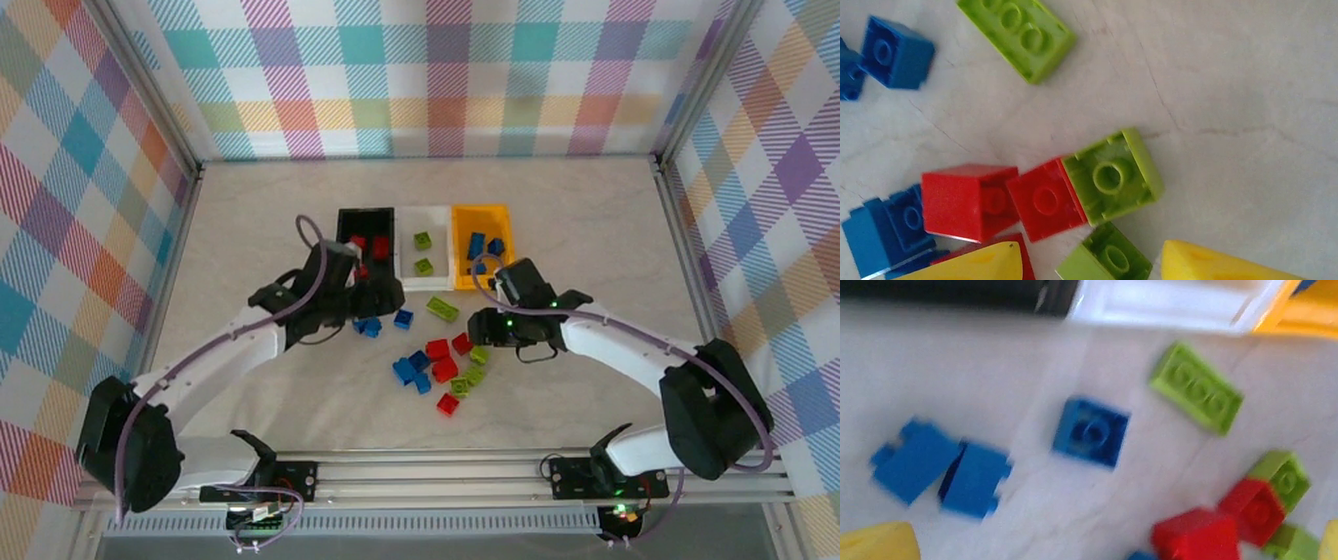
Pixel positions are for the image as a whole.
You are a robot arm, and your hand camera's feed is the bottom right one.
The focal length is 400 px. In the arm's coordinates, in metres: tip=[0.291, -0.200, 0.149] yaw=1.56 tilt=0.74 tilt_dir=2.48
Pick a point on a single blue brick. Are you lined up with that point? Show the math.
Single blue brick: at (1091, 432)
Where the gripper would land, going straight down: (992, 484)
Offset right in the picture ≈ 0.046 m
Offset up in the picture ≈ 0.026 m
Picture right, in the arm's axes = (cos(yaw), sin(yaw)) = (cos(1.56), sin(1.56)) = (0.011, 1.000)
Picture up, in the arm's axes = (-sin(yaw), cos(yaw)) = (-1.000, 0.011)
Move = offset right × picture right + offset up × picture up = 0.046 × (0.011, 1.000) + 0.026 × (-1.000, 0.011) = (-0.025, 0.046) m
New position = tip + move = (0.291, -0.200) + (-0.025, 0.046) = (0.266, -0.154) m
Length of the move = √((-0.025)² + 0.046²) = 0.052 m
Lined up (within 0.02 m)? 0.052 ≥ 0.02, so no
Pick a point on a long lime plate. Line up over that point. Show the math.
Long lime plate: at (1196, 386)
Where the gripper would land, going straight down: (992, 484)
Offset right in the picture ≈ 0.123 m
Offset up in the picture ≈ 0.054 m
Picture right, in the arm's axes = (cos(yaw), sin(yaw)) = (cos(1.56), sin(1.56)) = (0.011, 1.000)
Picture up, in the arm's axes = (-sin(yaw), cos(yaw)) = (-1.000, 0.011)
Move = offset right × picture right + offset up × picture up = 0.123 × (0.011, 1.000) + 0.054 × (-1.000, 0.011) = (-0.053, 0.124) m
New position = tip + move = (0.291, -0.200) + (-0.053, 0.124) = (0.238, -0.076) m
Length of the move = √((-0.053)² + 0.124²) = 0.135 m
Lined up already (within 0.02 m)? 0.135 ≥ 0.02, so no
